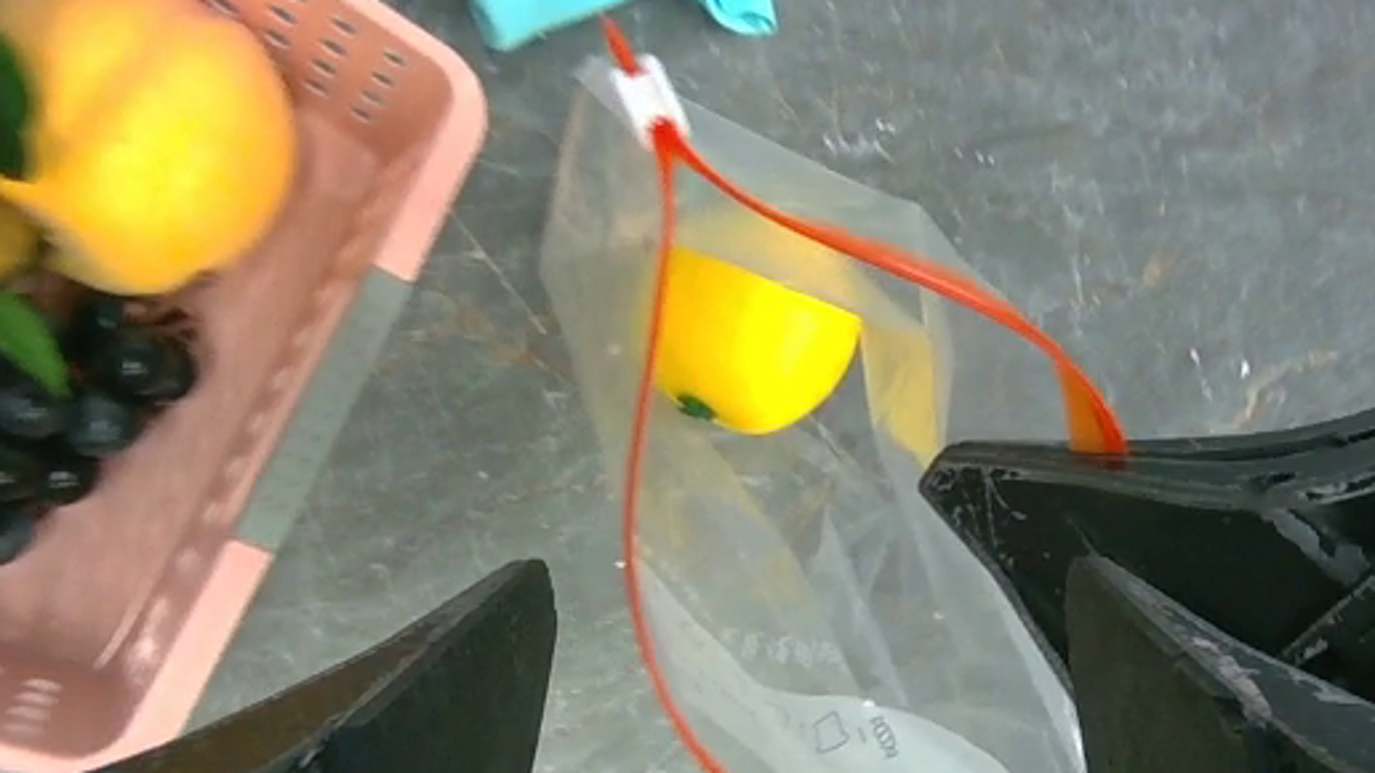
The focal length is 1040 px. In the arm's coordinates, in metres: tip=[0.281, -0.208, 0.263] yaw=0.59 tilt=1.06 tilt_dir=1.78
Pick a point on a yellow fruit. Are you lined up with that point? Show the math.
Yellow fruit: at (161, 137)
Spot straight below the gripper: (410, 545)
Error right in the image ~ -0.079 m
Error up in the image ~ 0.103 m
Image right, in the arm's axes = (cos(yaw), sin(yaw)) = (cos(0.59), sin(0.59)) = (0.831, 0.556)
Image up, in the arm's axes = (-sin(yaw), cos(yaw)) = (-0.556, 0.831)
Move = error right * image right + error up * image up = -0.079 * (0.831, 0.556) + 0.103 * (-0.556, 0.831) = (-0.123, 0.042) m
Target = tip + move = (0.281, -0.208) + (-0.123, 0.042) = (0.158, -0.166) m
Length of the move = sqrt((-0.123)**2 + 0.042**2) = 0.130 m
Lined up (within 0.02 m)? 0.130 >= 0.02, so no
